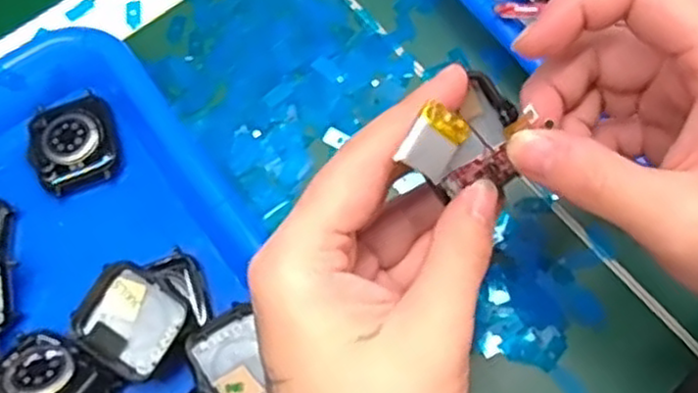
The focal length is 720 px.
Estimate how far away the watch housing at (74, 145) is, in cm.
33.3
